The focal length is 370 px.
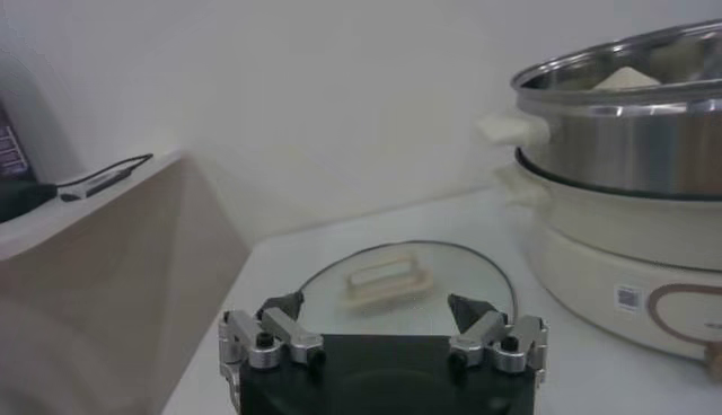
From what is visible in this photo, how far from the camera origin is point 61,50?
603 millimetres

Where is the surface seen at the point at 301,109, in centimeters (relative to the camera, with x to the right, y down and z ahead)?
(-10.3, -16.8, 62.6)

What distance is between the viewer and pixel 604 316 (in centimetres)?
32.5

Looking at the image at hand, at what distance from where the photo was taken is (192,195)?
69.8cm

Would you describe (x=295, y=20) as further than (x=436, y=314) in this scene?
Yes

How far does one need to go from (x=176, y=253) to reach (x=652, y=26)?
2.985ft

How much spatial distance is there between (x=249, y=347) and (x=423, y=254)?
403 mm

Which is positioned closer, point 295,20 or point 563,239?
point 563,239

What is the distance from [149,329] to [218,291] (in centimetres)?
20.5

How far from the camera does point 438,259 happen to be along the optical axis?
510mm

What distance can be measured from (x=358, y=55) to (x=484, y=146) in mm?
260

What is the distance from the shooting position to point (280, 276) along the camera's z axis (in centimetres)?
57.7

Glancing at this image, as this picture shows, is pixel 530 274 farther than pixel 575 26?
No

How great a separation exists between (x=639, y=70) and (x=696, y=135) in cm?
24.1

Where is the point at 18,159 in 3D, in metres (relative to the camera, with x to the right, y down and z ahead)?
(-0.573, -0.083, 0.612)

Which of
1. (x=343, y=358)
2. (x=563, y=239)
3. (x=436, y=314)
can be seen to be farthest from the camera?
(x=436, y=314)

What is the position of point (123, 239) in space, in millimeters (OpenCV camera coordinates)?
(-480, 61, 738)

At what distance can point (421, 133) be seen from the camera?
634 mm

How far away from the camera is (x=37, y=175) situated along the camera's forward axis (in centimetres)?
69.0

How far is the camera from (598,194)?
0.905 feet

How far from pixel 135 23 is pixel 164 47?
52 mm

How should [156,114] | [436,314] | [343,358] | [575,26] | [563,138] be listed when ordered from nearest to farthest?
1. [343,358]
2. [563,138]
3. [436,314]
4. [575,26]
5. [156,114]

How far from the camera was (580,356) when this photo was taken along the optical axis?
0.325 meters
